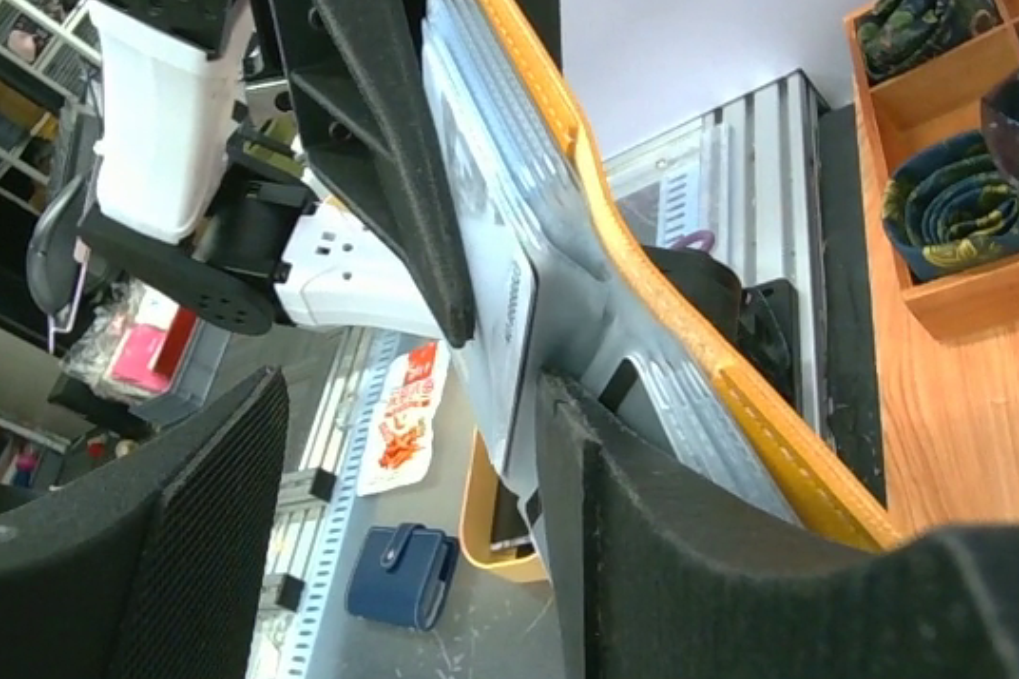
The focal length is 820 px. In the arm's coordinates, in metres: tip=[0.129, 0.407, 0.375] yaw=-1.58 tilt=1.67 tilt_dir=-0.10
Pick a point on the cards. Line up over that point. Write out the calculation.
Cards: pixel (485, 234)
Spot straight below the gripper: below the image
Error right in the image ≈ 0.029 m
Error up in the image ≈ 0.007 m
Image right, in the arm's axes = (cos(yaw), sin(yaw)) = (cos(-1.58), sin(-1.58)) = (-0.009, -1.000)
Image up, in the arm's axes = (-sin(yaw), cos(yaw)) = (1.000, -0.009)
Move = error right × image right + error up × image up = 0.029 × (-0.009, -1.000) + 0.007 × (1.000, -0.009) = (0.007, -0.029) m
New position = tip + move = (0.129, 0.407) + (0.007, -0.029) = (0.136, 0.378) m
Length of the move = √(0.007² + (-0.029)²) = 0.030 m
Lined up already (within 0.02 m)? 0.030 ≥ 0.02, so no
